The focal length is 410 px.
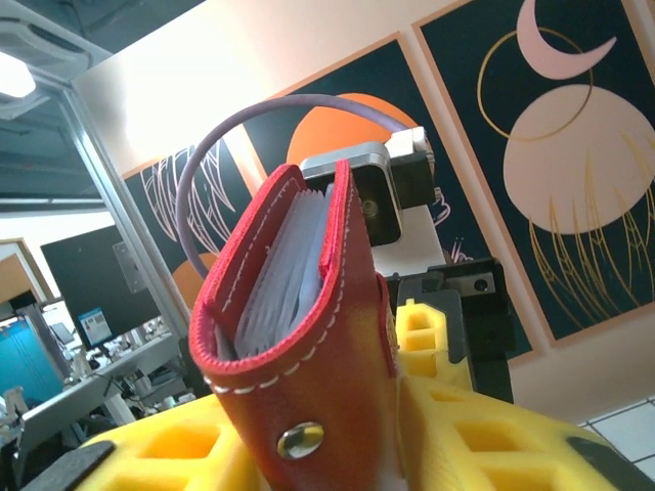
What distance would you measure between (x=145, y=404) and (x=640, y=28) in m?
1.21

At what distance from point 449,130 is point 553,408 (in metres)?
0.54

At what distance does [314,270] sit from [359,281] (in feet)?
0.04

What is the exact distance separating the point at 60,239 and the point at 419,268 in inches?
31.03

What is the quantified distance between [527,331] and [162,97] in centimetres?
79.5

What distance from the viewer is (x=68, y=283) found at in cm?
78.8

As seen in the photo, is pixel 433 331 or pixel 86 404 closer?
pixel 433 331

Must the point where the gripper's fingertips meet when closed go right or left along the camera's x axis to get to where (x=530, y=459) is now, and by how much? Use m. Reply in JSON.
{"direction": "right", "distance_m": 0.027}

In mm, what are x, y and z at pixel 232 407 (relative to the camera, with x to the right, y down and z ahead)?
(-14, 23, 59)

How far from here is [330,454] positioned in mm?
66

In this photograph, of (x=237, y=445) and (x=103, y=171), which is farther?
(x=103, y=171)

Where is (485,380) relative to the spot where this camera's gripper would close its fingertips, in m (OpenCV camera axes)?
(0.071, 0.026, 0.093)

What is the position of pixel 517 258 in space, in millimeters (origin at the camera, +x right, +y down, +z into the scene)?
(342, 15, 725)

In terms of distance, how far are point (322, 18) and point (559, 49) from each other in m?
0.40

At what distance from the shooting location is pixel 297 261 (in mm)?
80

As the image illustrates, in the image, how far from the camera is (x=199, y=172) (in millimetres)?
747

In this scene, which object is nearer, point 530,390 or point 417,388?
point 417,388

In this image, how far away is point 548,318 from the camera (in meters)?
0.73

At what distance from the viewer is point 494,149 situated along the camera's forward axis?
704mm

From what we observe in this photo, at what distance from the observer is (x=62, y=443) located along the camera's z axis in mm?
2795

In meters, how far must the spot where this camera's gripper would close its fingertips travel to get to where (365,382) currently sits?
0.02

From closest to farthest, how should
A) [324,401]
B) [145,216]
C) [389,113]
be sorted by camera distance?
1. [324,401]
2. [389,113]
3. [145,216]

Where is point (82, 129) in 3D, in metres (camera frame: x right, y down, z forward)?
(-0.445, -0.219, 0.727)

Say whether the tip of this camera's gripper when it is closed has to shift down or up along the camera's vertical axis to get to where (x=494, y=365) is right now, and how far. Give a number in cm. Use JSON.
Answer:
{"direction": "down", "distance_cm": 2.0}

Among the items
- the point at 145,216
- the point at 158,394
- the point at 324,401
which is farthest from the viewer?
the point at 158,394

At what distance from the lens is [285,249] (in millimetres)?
83

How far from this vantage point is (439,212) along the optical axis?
725 mm
